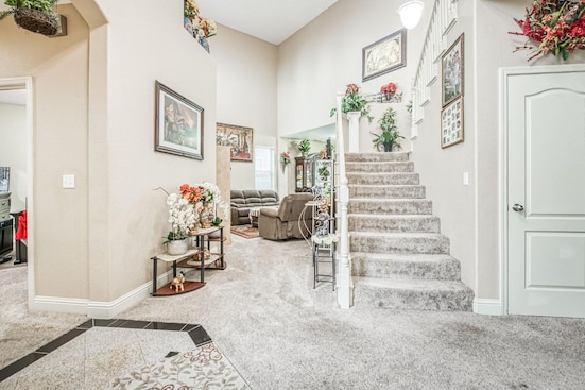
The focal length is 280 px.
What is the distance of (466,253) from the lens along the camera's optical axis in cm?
265

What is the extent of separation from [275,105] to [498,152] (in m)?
8.12

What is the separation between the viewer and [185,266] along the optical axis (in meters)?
3.35

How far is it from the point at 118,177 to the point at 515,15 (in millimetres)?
3710

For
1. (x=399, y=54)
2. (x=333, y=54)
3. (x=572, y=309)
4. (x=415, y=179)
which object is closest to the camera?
(x=572, y=309)

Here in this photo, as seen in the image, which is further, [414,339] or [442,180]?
[442,180]

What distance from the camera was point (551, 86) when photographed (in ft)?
7.70

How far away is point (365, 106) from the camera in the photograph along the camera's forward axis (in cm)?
612

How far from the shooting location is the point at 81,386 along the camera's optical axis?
165 cm

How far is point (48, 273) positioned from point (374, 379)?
2.84 meters

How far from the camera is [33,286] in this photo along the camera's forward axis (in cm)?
260

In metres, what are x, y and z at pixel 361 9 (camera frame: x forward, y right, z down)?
(7.00, 1.76, -4.75)

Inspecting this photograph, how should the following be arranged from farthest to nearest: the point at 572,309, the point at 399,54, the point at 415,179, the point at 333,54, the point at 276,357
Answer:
the point at 333,54, the point at 399,54, the point at 415,179, the point at 572,309, the point at 276,357

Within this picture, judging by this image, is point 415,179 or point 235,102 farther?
point 235,102

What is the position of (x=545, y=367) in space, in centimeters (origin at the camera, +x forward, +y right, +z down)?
(179, 157, 106)

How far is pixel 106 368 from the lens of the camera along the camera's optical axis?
5.92ft

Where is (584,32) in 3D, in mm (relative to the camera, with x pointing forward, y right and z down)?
(2189, 2338, -1304)

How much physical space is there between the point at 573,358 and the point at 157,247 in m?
3.53

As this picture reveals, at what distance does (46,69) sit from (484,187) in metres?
4.03

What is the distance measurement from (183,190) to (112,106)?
1079 mm

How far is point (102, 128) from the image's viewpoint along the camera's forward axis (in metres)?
2.37

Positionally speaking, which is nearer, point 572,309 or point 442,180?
point 572,309

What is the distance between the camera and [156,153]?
3019mm
